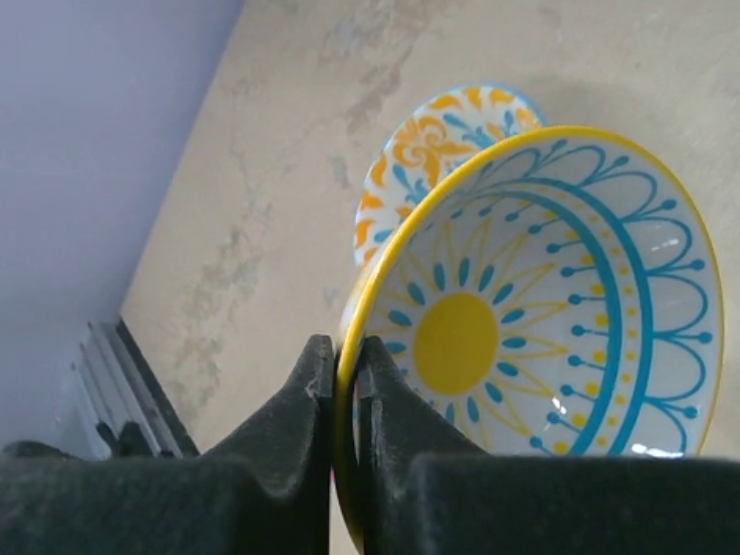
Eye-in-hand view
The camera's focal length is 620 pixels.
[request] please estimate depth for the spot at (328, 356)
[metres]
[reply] 0.124 metres
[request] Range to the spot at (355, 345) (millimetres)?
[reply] 120 millimetres
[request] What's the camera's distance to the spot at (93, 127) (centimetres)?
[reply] 64.3 centimetres
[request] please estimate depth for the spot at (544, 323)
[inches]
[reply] 7.0 inches
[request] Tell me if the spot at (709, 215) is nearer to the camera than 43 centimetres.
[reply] yes
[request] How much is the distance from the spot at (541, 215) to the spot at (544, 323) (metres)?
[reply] 0.033 metres
